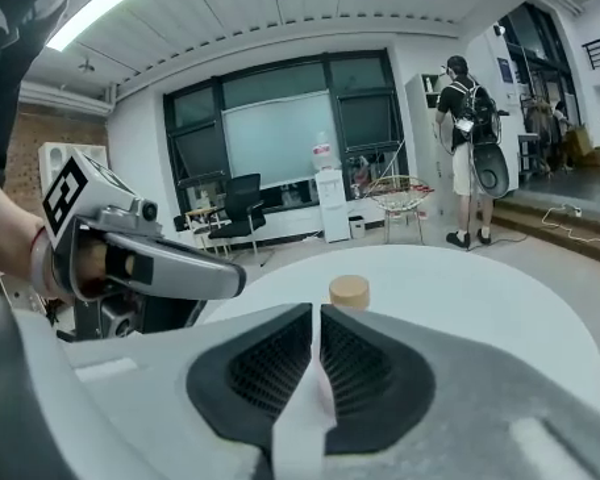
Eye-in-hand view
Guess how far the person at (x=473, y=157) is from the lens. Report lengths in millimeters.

around 1202 millimeters

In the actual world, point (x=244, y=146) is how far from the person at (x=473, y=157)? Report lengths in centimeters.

around 289.6 centimeters

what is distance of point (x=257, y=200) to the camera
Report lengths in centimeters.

around 232.3 centimeters

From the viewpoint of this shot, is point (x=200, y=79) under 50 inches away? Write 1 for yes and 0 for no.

0

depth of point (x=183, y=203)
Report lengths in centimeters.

around 307.7 centimeters

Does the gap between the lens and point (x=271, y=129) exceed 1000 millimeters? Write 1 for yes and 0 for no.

1

